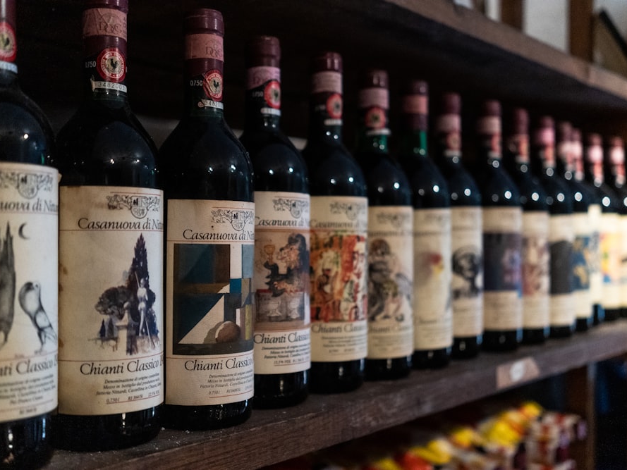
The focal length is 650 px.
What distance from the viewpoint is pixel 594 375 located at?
181 centimetres

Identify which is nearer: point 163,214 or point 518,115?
point 163,214

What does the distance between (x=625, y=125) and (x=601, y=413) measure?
2.46 feet

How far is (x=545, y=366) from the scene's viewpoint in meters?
1.08

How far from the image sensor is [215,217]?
63 cm

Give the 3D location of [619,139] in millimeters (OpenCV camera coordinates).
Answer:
(695, -218, 1490)

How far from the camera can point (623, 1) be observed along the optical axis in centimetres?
201

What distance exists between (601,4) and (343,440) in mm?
1763

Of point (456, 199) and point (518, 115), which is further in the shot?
point (518, 115)

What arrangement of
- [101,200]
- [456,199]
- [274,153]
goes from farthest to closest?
[456,199], [274,153], [101,200]

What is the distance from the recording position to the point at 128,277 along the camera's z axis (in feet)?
1.86

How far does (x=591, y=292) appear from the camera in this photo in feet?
4.39

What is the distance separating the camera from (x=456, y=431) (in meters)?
1.21

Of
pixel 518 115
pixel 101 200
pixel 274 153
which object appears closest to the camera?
pixel 101 200

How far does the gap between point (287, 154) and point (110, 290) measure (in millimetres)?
261

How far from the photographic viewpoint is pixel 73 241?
0.56m

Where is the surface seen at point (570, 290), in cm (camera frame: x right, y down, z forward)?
(48, 10, 123)

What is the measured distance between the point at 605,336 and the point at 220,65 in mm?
958

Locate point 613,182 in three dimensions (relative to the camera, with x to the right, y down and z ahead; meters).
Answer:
(0.69, -0.12, 1.51)

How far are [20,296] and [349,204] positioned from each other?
42cm

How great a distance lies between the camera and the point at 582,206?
4.30ft

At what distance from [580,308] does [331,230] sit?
2.34 feet
